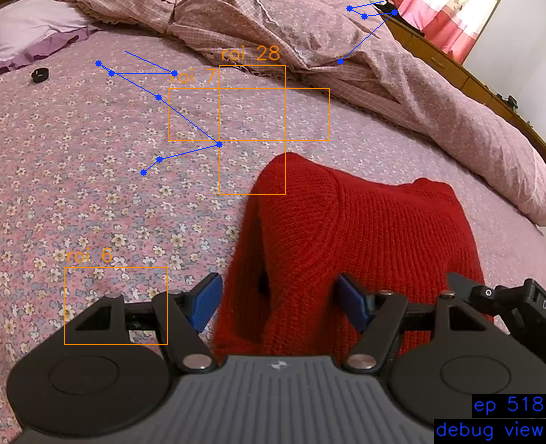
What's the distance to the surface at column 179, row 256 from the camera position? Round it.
20 centimetres

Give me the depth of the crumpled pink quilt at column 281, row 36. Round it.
46 centimetres

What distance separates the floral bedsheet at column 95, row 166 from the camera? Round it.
22 centimetres

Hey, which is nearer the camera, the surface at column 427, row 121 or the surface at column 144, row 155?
the surface at column 144, row 155

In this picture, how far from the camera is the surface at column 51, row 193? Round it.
18 centimetres

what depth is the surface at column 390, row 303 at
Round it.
9 centimetres

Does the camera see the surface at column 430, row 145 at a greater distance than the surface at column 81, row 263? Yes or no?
yes

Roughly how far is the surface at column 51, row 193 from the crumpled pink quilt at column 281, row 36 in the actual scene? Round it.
49 centimetres

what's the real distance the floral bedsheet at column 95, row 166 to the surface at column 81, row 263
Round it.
10 centimetres

